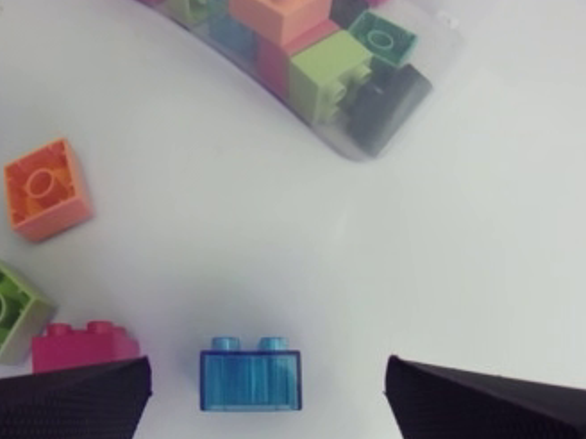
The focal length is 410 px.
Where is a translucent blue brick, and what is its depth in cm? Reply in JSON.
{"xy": [252, 377], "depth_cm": 12.2}
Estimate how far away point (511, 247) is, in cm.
17.5
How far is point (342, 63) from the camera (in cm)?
13.3
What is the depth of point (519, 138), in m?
0.20
